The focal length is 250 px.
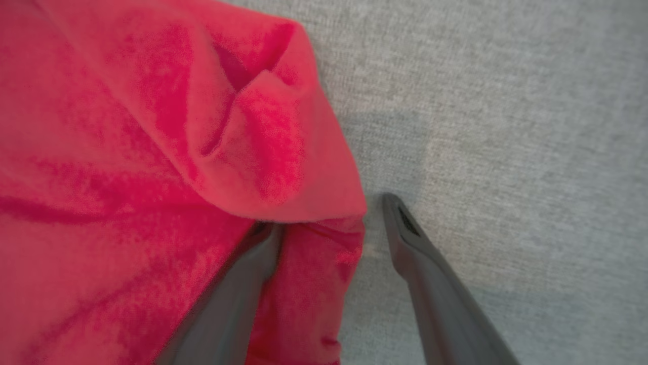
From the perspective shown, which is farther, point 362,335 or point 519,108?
point 362,335

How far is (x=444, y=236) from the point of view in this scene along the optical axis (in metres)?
0.088

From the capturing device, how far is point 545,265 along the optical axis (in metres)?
0.088

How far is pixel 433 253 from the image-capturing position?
0.241ft

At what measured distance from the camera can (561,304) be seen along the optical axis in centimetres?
9.1

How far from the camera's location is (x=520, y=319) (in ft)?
0.309

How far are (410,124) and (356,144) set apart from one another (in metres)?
0.018

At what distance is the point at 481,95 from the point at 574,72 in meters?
0.029

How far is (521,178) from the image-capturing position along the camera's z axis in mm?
81

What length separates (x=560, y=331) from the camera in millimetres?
94

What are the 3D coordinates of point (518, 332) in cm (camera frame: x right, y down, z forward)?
(7.7, 6.0, 9.6)

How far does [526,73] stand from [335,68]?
0.192 ft

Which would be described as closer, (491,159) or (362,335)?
(491,159)

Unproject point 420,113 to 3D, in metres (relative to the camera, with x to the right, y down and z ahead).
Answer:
(0.031, -0.021, 0.080)

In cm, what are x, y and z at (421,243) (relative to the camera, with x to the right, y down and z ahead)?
(3.0, 1.9, 7.6)

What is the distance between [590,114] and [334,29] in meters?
0.084

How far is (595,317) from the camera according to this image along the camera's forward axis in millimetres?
91

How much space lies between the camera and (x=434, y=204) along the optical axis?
86mm

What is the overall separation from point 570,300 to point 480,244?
0.146 ft

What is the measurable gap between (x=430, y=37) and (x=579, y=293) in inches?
4.25
